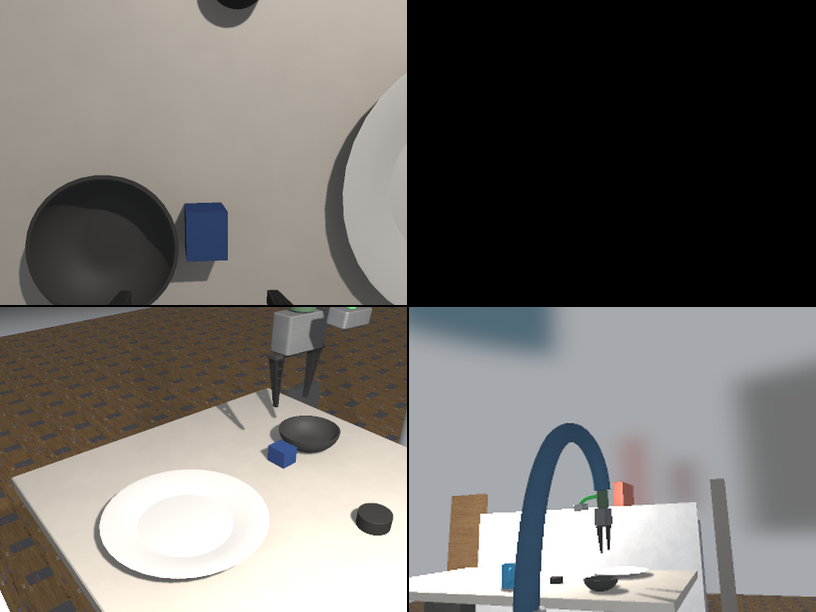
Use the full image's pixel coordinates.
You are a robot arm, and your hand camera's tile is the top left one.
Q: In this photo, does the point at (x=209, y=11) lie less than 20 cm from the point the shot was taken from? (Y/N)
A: N
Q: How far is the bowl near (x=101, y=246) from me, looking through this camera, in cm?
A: Approx. 25.0 cm
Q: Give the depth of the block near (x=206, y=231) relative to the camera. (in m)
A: Approx. 0.230 m
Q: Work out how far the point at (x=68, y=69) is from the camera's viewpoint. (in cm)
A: Approx. 24.1 cm
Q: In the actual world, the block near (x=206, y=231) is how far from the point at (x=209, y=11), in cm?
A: Approx. 18.2 cm
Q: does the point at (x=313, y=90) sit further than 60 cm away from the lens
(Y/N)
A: N
